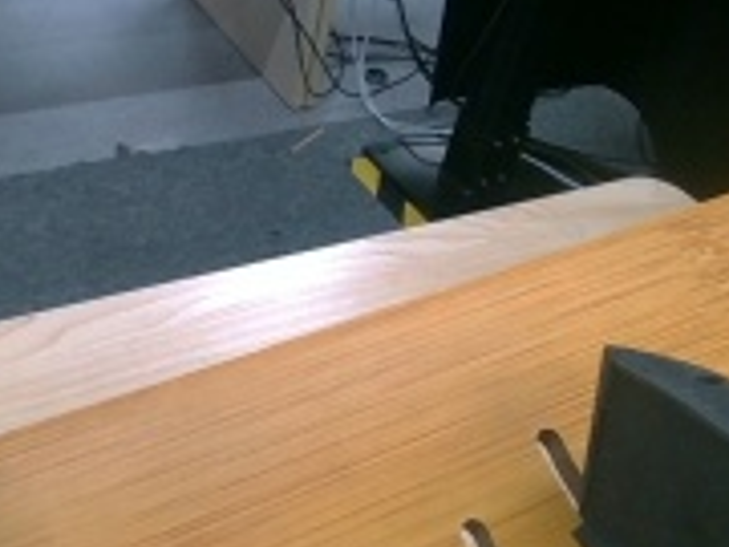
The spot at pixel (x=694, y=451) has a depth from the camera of 0.08 meters.
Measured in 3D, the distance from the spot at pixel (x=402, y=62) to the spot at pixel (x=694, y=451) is 1.96 meters.
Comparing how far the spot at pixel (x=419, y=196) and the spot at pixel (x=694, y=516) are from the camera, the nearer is the spot at pixel (x=694, y=516).
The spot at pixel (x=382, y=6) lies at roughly 2.08 meters from the camera.
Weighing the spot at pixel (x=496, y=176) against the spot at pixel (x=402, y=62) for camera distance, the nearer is the spot at pixel (x=496, y=176).
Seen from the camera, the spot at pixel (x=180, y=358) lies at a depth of 0.42 meters.
